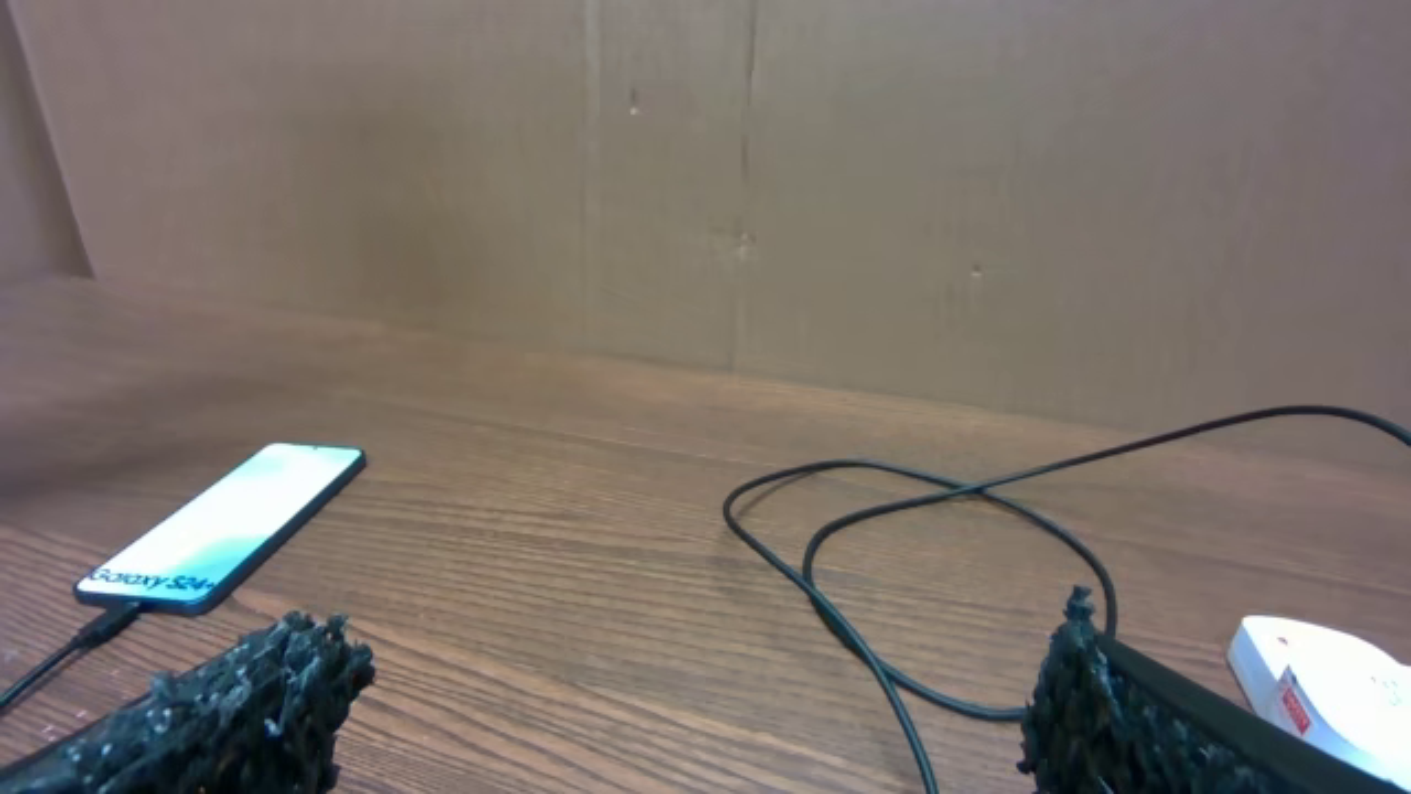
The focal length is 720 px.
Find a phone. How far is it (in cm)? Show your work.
Pixel: (199, 552)
Endpoints: (136, 601), (347, 448)
Apparent size = √((347 - 136)² + (601 - 448)²) = 261 px
True size ≈ 15.3 cm
Distance from the camera = focal length × true size / apparent size = 720 × 15.3 / 261 = 42.2 cm
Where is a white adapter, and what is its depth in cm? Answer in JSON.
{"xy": [1326, 684], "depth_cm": 28.6}
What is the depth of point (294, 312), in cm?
79.7
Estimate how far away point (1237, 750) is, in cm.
6.2
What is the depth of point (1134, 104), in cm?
50.1
